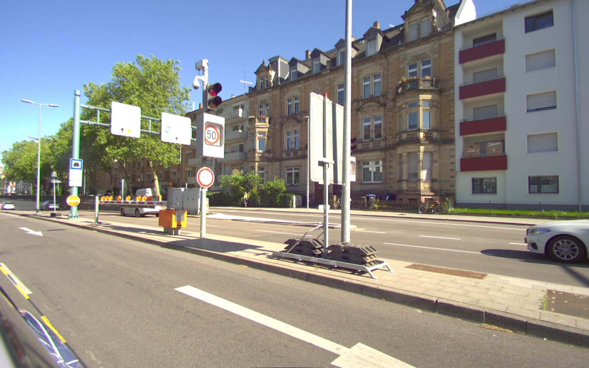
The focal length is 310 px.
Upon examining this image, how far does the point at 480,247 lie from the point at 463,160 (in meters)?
16.6

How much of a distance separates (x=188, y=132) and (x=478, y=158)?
2175cm

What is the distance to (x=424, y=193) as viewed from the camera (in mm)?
23492

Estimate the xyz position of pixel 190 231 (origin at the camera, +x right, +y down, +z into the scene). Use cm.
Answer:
(-424, 202, 1302)

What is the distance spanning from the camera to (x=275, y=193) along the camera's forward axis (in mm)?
31977

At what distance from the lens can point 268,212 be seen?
96.4ft

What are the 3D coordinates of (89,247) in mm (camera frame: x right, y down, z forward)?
(-5648, 1779, 8608)

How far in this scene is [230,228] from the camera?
15.3 meters

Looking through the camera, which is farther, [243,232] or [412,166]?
[412,166]

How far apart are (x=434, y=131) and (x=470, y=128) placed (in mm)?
2517

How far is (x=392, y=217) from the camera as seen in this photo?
21.3 m

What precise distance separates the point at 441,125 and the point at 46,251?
25.6 meters

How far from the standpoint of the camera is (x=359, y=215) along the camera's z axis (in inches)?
910

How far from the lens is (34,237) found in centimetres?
1123

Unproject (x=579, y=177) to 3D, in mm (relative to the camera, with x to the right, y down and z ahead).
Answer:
(18160, -331, 19203)

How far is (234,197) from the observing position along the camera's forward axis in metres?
36.4

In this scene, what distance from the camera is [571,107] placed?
1956cm

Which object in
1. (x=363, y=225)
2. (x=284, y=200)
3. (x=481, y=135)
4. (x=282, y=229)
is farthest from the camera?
(x=284, y=200)

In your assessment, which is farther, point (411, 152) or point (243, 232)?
point (411, 152)

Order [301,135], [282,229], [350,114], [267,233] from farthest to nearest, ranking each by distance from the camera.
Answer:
[301,135] → [282,229] → [267,233] → [350,114]

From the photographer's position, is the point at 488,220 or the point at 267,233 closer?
the point at 267,233

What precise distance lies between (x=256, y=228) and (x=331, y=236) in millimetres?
4857

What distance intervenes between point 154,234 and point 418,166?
2007 centimetres
